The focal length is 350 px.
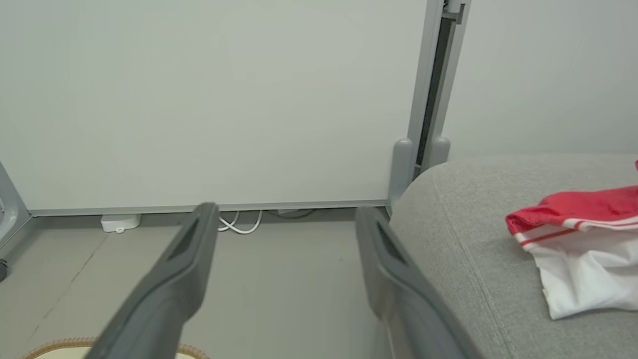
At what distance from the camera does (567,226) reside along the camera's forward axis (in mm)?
277

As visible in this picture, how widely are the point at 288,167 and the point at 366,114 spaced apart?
0.208m

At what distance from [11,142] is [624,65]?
4.246 ft

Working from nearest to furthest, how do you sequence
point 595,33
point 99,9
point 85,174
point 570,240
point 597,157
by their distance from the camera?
point 570,240, point 597,157, point 99,9, point 595,33, point 85,174

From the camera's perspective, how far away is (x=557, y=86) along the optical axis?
0.728 meters

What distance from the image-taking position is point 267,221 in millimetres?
910

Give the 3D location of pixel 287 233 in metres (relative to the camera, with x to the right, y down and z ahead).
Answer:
(-0.081, 0.137, 0.872)

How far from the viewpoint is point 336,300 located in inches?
27.70

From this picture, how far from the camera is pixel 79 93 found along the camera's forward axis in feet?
2.221

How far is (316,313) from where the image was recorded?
2.215ft

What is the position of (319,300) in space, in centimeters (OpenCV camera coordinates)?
(0.0, 24.6, 70.2)

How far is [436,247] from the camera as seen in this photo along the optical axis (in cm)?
38.2

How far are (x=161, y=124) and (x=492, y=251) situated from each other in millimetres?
661

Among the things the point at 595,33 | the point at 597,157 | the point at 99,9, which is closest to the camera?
the point at 597,157

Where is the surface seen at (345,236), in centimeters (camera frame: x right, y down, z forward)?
(6.3, 14.1, 86.9)

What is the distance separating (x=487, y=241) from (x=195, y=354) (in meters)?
0.375

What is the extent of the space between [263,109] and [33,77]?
0.469m

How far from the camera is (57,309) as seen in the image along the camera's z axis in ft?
2.171

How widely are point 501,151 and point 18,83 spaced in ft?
3.407

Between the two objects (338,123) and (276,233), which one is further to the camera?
(276,233)

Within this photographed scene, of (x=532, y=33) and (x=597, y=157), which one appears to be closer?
(x=597, y=157)

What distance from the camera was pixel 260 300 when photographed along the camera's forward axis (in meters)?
0.698
